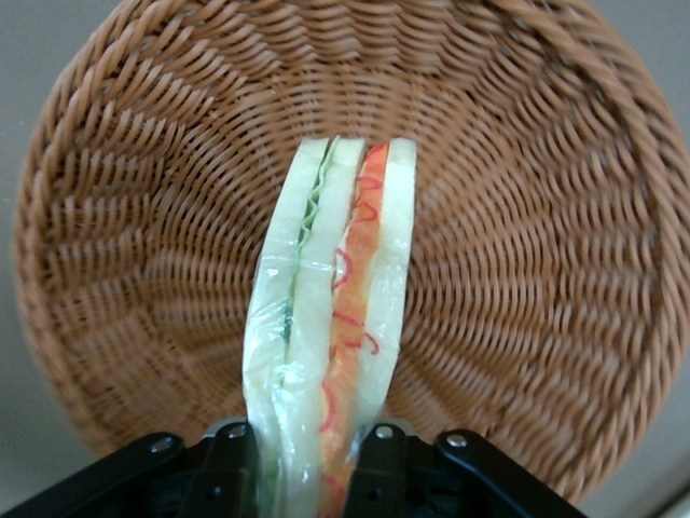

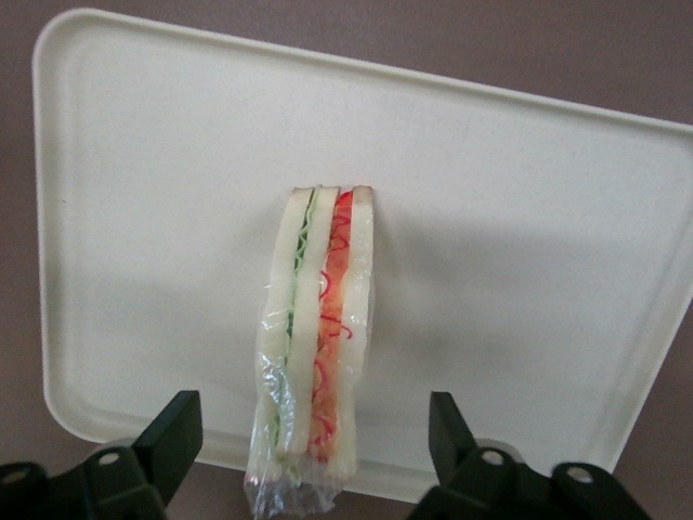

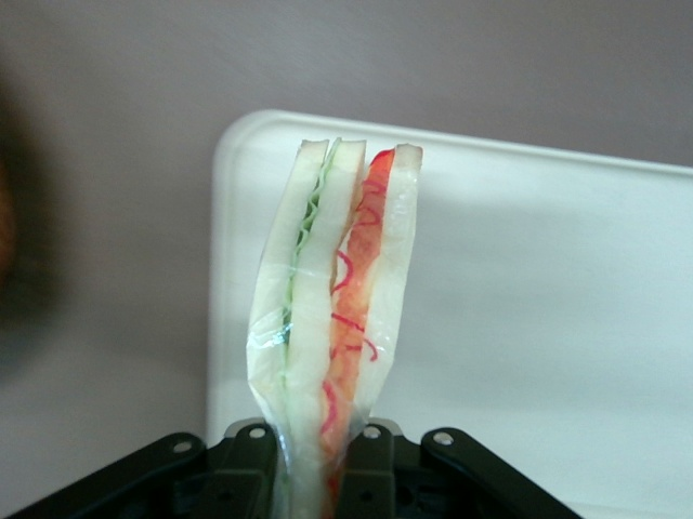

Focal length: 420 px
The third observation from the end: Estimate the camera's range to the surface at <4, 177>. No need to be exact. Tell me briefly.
Roughly 0.23 m from the viewpoint.
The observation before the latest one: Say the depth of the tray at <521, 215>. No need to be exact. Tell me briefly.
Looks like 0.24 m.
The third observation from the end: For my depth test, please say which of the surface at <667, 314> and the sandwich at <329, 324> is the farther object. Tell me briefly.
The surface at <667, 314> sits farther back.
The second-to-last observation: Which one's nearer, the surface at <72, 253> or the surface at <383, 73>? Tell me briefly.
Closer: the surface at <383, 73>
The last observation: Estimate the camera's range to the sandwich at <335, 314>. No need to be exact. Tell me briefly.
Estimated at 0.12 m.
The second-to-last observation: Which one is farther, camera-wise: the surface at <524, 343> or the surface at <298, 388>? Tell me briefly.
That's the surface at <524, 343>.
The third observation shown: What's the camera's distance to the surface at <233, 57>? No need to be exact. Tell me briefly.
About 0.23 m from the camera.
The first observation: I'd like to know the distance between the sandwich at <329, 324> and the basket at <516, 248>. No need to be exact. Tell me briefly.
About 0.12 m, straight-line.
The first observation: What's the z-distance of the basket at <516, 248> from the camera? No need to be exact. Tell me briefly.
It's about 0.21 m away.
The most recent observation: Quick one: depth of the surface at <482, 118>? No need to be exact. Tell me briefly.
I'd estimate 0.24 m.
